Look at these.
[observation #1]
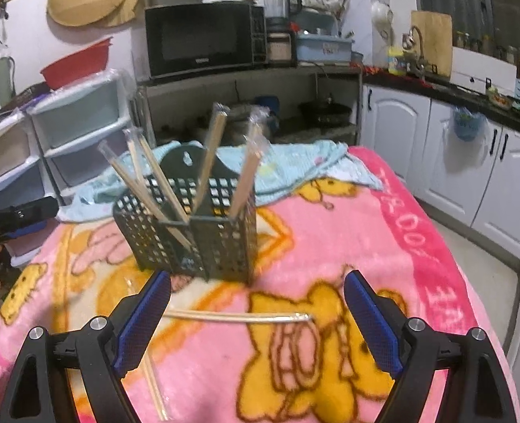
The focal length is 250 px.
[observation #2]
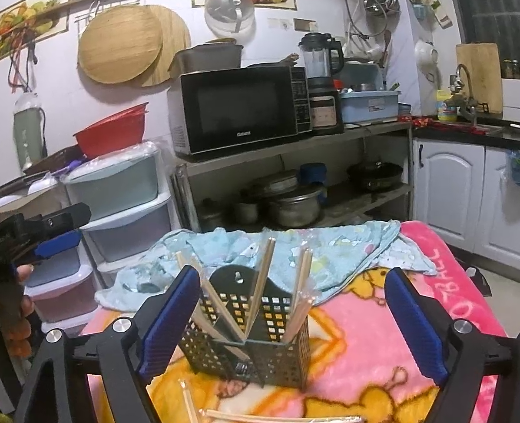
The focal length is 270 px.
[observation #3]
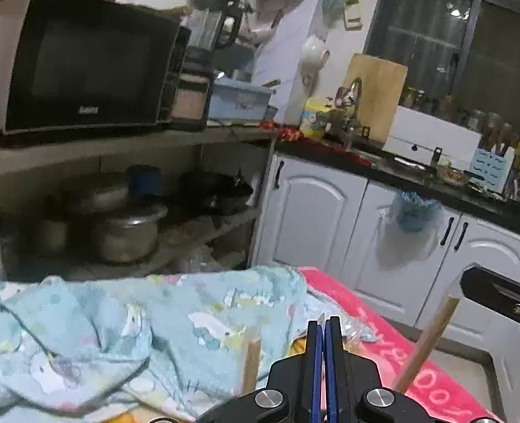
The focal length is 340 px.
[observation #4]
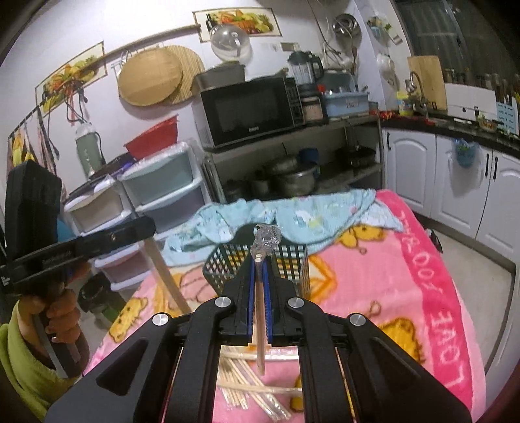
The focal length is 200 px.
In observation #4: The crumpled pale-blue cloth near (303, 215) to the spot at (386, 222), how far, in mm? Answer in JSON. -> {"result_mm": 246}
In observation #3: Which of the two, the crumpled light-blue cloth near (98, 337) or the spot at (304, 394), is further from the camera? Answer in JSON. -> {"result": "crumpled light-blue cloth near (98, 337)"}
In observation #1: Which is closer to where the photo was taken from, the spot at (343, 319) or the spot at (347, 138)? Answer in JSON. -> {"result": "spot at (343, 319)"}
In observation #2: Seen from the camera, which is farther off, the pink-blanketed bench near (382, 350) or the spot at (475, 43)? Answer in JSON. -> {"result": "spot at (475, 43)"}
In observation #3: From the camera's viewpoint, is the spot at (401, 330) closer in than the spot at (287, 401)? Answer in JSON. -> {"result": false}
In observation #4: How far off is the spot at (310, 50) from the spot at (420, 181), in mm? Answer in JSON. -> {"result_mm": 1232}
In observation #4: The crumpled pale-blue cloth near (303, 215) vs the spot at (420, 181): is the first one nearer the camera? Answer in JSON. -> {"result": true}
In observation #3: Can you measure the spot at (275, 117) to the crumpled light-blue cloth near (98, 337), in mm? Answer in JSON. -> {"result_mm": 1498}
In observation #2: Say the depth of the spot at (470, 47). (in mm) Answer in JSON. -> {"result_mm": 1047}
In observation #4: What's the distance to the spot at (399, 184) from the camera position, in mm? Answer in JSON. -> {"result_mm": 1171}
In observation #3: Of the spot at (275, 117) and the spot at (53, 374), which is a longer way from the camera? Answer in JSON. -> {"result": "spot at (275, 117)"}
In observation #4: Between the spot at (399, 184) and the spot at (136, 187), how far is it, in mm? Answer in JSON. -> {"result_mm": 1618}
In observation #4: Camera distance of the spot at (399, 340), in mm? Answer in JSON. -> {"result_mm": 212}
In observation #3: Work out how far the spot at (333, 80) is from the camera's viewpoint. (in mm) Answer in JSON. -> {"result_mm": 1826}
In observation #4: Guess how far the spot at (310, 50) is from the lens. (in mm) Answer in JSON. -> {"result_mm": 1093}
